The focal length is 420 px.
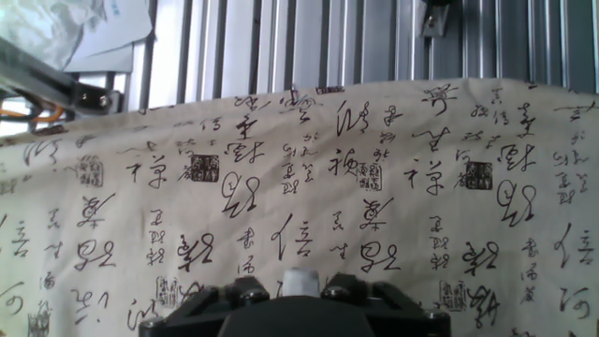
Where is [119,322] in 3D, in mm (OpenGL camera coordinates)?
(-188, -162, -436)

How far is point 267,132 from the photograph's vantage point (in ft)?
1.386

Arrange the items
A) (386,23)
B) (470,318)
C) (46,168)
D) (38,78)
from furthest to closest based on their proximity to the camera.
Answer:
(386,23) > (470,318) > (46,168) > (38,78)

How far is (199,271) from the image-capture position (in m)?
0.439

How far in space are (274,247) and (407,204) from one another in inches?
5.95

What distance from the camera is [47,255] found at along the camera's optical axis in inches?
17.28

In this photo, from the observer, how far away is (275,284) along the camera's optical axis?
0.448 m

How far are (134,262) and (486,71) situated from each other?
0.441 metres

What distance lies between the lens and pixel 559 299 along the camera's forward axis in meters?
0.453

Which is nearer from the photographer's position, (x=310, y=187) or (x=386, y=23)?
(x=310, y=187)

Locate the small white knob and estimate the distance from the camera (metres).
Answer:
[299, 280], 0.285 metres

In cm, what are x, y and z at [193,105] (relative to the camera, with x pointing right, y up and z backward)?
(-12.0, 6.5, -46.4)

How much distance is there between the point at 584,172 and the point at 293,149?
323mm

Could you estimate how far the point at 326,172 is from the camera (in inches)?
18.16

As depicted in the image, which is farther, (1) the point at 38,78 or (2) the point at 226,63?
(2) the point at 226,63

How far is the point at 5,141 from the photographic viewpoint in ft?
1.433

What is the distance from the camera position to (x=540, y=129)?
465 mm

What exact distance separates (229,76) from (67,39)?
17.8cm
